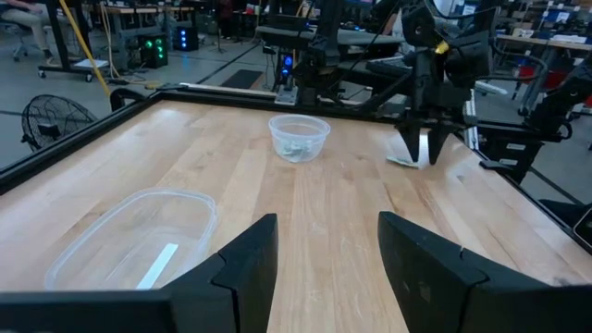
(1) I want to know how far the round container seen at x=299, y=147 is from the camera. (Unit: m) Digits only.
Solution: 0.502
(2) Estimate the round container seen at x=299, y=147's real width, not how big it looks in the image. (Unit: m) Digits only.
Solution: 0.088
